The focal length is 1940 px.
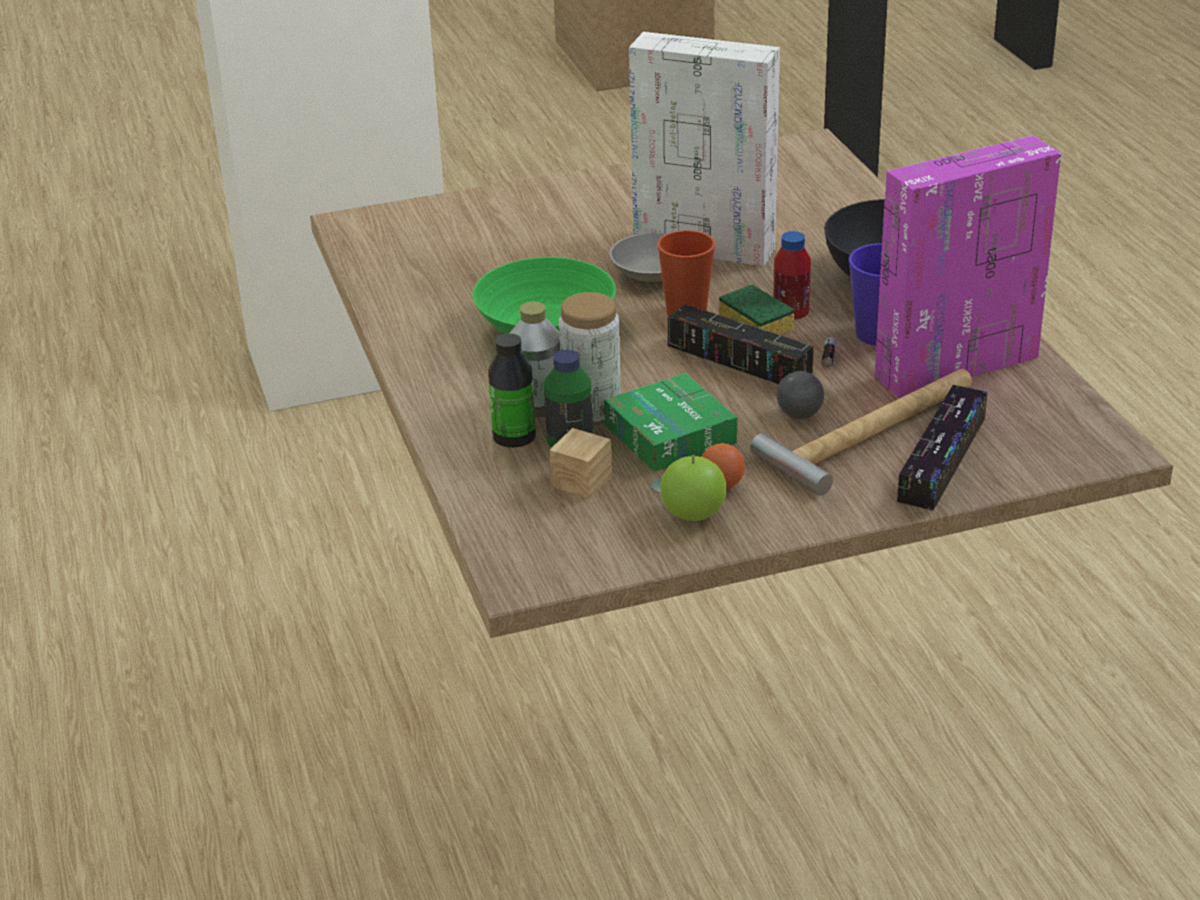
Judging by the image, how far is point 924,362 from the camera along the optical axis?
92.02 inches

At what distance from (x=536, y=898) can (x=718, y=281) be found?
3.130ft

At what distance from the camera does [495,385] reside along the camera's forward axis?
224.3cm

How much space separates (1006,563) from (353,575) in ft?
3.862

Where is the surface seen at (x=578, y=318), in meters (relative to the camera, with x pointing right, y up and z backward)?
(-0.025, 0.152, -2.243)

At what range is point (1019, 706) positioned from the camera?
317.3cm

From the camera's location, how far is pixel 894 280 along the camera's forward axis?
2.284 meters

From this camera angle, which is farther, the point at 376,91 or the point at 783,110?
the point at 783,110

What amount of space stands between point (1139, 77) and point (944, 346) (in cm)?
323.0

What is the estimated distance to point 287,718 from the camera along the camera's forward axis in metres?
3.202

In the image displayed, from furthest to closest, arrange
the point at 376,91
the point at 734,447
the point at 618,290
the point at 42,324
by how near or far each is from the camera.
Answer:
the point at 42,324 → the point at 376,91 → the point at 618,290 → the point at 734,447

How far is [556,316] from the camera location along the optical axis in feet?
8.301

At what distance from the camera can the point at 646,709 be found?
3.194 m

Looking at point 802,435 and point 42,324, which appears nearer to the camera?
point 802,435

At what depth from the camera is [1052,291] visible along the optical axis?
4.306m

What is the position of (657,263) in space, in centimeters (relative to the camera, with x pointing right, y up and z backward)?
(7.8, 25.4, -264.2)

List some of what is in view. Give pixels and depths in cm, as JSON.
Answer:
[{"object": "box", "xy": [942, 447], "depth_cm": 218.8}]

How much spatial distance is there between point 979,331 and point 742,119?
0.433m
